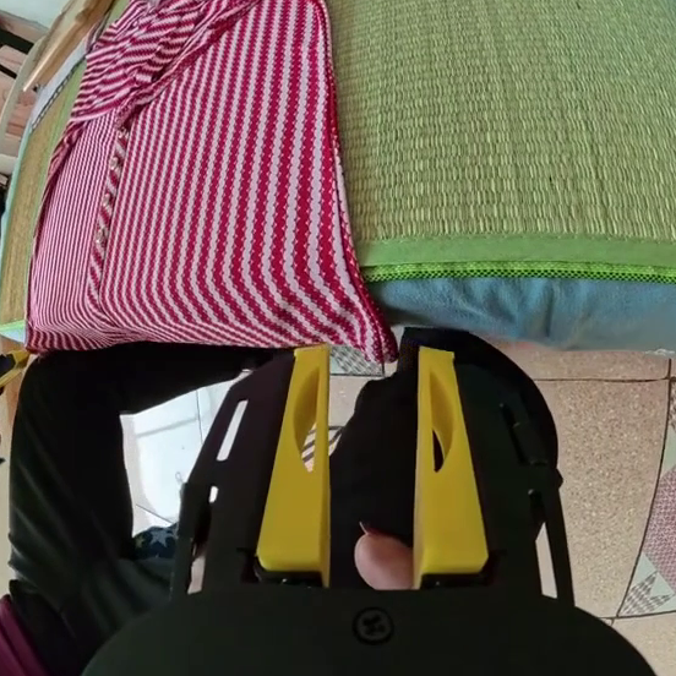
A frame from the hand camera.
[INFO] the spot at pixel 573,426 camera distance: 0.680 meters
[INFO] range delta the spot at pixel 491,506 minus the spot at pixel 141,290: -0.263 meters
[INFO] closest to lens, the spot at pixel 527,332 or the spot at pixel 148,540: The spot at pixel 527,332
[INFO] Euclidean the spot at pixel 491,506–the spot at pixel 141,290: 0.364 meters
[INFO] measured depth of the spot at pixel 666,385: 0.563 meters
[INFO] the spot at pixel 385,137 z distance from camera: 0.215 meters
